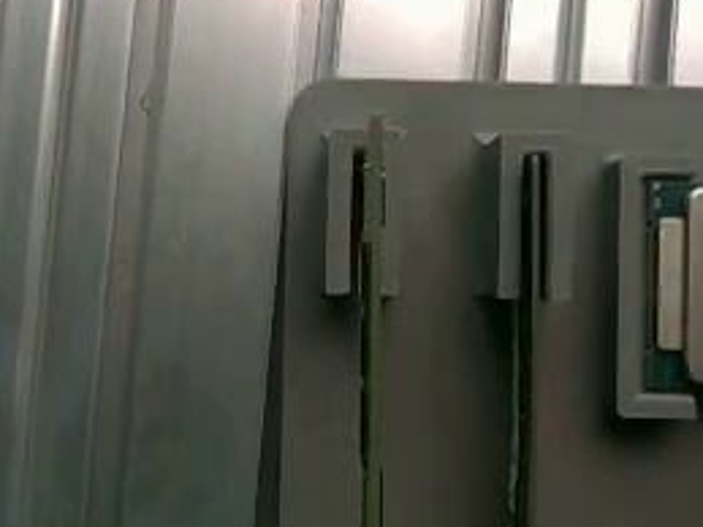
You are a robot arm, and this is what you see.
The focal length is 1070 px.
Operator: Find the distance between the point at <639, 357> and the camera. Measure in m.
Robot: I'd estimate 0.23 m.
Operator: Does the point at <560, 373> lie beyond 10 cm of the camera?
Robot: Yes.
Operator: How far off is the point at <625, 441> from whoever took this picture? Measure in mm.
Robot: Around 244 mm.
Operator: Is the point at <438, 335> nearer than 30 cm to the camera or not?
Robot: Yes.
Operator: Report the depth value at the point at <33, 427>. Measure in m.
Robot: 0.25 m, roughly.
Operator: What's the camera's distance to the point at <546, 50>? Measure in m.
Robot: Looks like 0.25 m.
